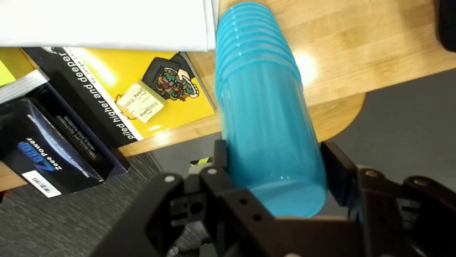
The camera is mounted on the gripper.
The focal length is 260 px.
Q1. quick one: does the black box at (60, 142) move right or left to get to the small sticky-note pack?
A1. right

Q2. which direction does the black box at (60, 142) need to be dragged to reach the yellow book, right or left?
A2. right

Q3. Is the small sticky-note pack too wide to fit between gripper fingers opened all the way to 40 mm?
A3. yes

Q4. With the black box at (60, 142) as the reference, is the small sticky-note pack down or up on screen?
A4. up

